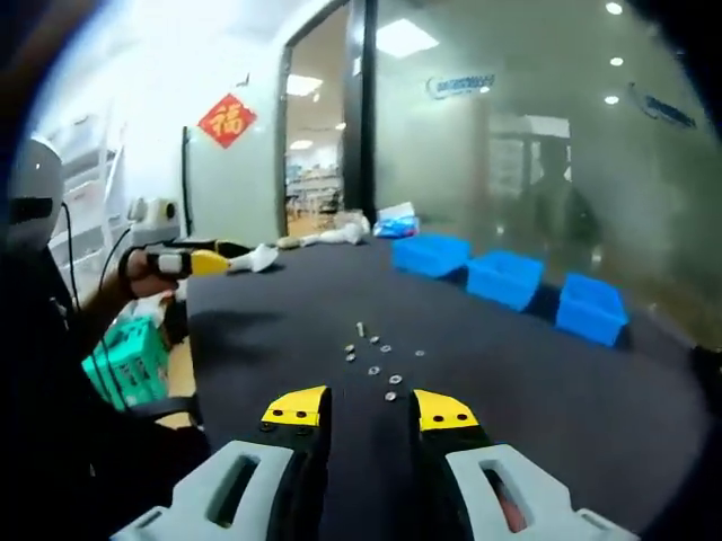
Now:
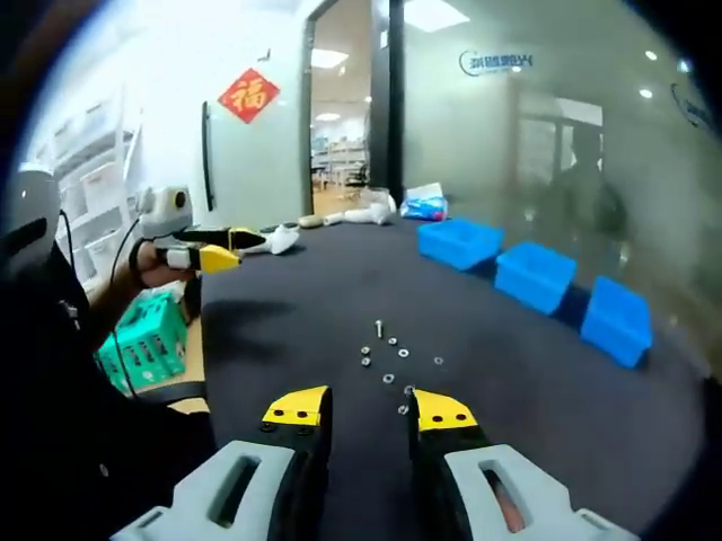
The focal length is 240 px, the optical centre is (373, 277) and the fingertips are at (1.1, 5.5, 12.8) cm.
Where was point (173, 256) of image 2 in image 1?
[165, 260]
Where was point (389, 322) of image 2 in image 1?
[370, 324]
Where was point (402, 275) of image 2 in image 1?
[379, 285]
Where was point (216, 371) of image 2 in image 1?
[206, 377]
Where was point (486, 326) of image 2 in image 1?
[462, 323]
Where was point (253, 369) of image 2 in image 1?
[243, 372]
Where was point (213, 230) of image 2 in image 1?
[201, 241]
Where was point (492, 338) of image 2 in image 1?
[468, 333]
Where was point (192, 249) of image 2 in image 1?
[184, 254]
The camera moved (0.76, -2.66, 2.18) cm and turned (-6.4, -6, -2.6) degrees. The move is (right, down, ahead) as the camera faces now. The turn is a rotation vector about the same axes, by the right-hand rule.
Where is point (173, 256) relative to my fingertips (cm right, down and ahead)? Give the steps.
In image 1: (165, 260)
Lens distortion: too large to triangulate
Depth by eye ≈ 18.4 cm
Right of the camera ≈ -20.8 cm
Down from the camera ≈ -2.2 cm
From the fingertips = (right, down, depth) - fingertips = (-20.8, -2.2, 18.4) - (1.1, 5.5, 12.8) = (-21.9, -7.7, 5.6) cm
Between the fingers? no
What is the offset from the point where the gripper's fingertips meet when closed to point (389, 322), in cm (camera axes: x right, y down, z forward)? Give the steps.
In image 1: (370, 324)
Lens distortion: small
Without the rotation = (370, 324) rotated by (6.4, 6, 2.6) degrees = (394, 297)
Parallax in y = 297 - 322 = -25 px
Pixels from centre = 297 - 277 = 20 px
Depth = (focal length × move down - pixels from centre × move ahead) / parallax = (240 × (-2.66) - 20 × 2.18) / (-25) = (-638.4 - 43.6) / (-25) = -682 / (-25) = 27.3 cm
Right of the camera = (x - centre x) × depth / focal length = (389 - 373) × 27.3 / 240 = 1.8 cm
Down from the camera = (y - centre y) × depth / focal length = (322 - 277) × 27.3 / 240 = 5.1 cm
From the fingertips = (right, down, depth) - fingertips = (1.8, 5.1, 27.3) - (1.1, 5.5, 12.8) = (0.7, -0.4, 14.5) cm
Between the fingers? no
